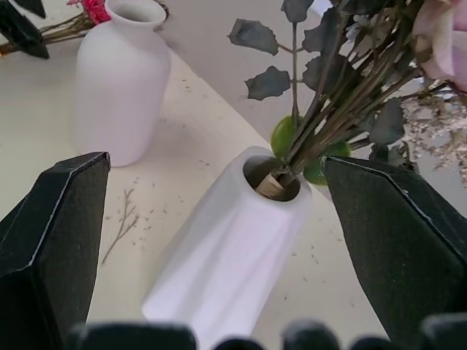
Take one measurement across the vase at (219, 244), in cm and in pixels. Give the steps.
Actual span: about 6.0 cm
Edge pixels: (182, 226), (279, 274)
Span in pixels = sqrt((279 - 182)^2 + (274 - 226)^2) = 108 px
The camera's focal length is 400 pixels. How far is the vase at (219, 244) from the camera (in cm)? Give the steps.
Depth = focal length * actual span / span in pixels = 400 * 6.0 / 108 = 22.2 cm
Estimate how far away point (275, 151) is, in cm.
20.9
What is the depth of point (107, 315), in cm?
26.8
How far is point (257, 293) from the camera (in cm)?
22.5
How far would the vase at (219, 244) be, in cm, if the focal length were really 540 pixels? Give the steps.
Depth = focal length * actual span / span in pixels = 540 * 6.0 / 108 = 30.0 cm
